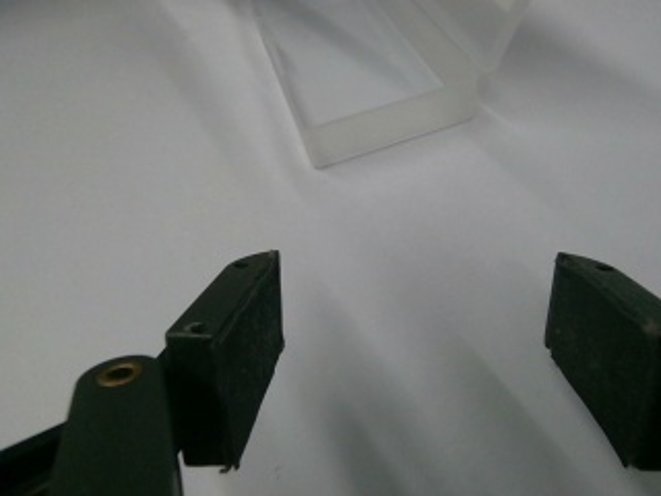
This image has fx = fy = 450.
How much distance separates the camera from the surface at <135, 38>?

approximately 10.5in

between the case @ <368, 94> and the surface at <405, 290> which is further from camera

the case @ <368, 94>

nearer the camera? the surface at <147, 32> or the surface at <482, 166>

the surface at <482, 166>

